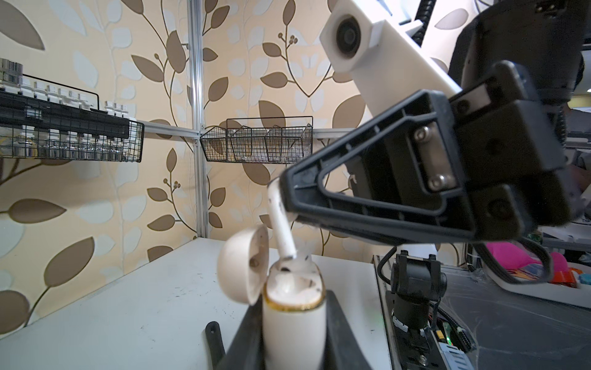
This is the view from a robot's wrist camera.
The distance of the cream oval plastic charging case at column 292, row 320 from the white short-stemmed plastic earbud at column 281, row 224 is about 3 cm.
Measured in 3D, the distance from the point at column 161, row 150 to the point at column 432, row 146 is 84 cm.
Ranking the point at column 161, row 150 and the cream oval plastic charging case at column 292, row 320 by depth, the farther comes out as the point at column 161, row 150.
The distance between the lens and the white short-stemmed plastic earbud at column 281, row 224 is 8 cm.
